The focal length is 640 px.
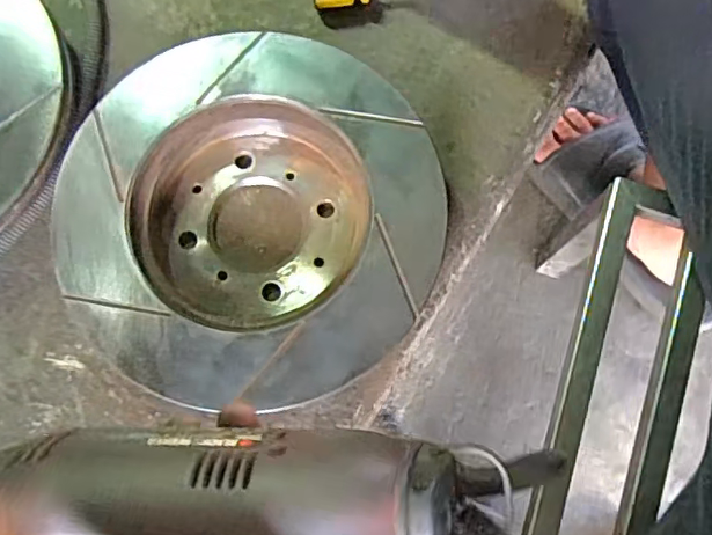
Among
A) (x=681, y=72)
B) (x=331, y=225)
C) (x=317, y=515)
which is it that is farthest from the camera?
(x=331, y=225)

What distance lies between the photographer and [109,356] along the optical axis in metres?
0.40

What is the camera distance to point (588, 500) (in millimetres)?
643

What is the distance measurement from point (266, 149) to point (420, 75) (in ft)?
0.43

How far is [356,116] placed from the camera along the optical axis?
433 millimetres

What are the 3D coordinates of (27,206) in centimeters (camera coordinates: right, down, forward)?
(-22.4, -4.1, 43.5)

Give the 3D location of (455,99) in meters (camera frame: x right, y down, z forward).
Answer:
(0.075, -0.128, 0.487)

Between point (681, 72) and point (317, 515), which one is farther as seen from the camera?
point (681, 72)

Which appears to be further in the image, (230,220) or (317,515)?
(230,220)

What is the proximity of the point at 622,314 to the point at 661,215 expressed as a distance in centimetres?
22.2

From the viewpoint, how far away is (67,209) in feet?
1.38

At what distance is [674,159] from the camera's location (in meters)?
0.41

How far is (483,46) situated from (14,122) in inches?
13.52

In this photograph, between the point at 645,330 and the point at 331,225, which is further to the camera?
the point at 645,330

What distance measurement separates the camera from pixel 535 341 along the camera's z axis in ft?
2.22

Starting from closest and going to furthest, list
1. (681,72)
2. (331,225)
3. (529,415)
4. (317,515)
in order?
1. (317,515)
2. (681,72)
3. (331,225)
4. (529,415)

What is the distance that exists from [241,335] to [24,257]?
179mm

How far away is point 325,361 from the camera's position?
39.7 centimetres

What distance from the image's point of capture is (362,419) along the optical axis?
0.44 metres

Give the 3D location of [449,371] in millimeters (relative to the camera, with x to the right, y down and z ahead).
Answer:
(97, 107, 668)

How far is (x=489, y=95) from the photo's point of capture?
48.7 centimetres

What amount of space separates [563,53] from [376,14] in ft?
0.48

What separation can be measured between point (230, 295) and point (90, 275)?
0.09 m
